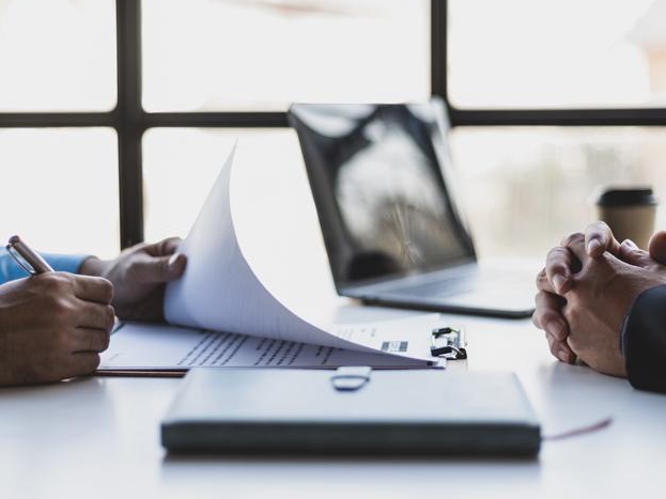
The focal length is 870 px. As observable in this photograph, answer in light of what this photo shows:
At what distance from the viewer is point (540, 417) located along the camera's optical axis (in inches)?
30.2

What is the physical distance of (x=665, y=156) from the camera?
1.83 meters

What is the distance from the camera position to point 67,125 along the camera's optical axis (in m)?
1.83

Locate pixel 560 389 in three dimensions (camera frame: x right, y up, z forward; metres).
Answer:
(0.23, -0.14, 0.87)

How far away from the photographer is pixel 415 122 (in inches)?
65.4

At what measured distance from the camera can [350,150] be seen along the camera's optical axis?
147 centimetres

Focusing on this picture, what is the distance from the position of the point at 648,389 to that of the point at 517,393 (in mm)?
224

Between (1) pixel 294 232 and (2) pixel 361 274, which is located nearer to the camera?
(2) pixel 361 274

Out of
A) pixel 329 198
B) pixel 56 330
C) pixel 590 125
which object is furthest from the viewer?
pixel 590 125

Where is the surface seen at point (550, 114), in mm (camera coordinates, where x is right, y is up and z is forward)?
(455, 283, 1818)

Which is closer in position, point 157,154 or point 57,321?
point 57,321

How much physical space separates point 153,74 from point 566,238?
1.08 meters

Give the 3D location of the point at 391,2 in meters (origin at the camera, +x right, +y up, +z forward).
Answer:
(0.13, 0.53, 1.84)

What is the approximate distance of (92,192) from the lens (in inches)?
74.5

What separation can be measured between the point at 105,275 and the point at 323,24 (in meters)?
0.87

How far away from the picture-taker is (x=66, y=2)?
6.05 feet

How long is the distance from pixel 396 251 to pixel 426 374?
0.76 m

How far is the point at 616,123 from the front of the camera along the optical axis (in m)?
1.80

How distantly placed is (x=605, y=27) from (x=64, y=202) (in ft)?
4.02

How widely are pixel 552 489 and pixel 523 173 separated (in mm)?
1347

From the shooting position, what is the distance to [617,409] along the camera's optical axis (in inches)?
31.2

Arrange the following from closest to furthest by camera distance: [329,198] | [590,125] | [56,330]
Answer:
[56,330]
[329,198]
[590,125]

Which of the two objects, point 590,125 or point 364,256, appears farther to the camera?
point 590,125
